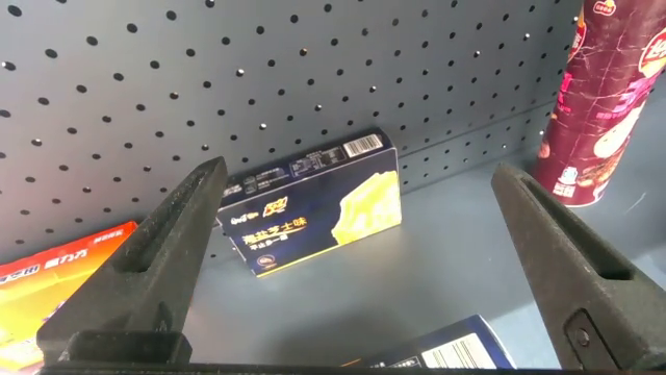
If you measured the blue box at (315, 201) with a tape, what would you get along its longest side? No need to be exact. 17 cm
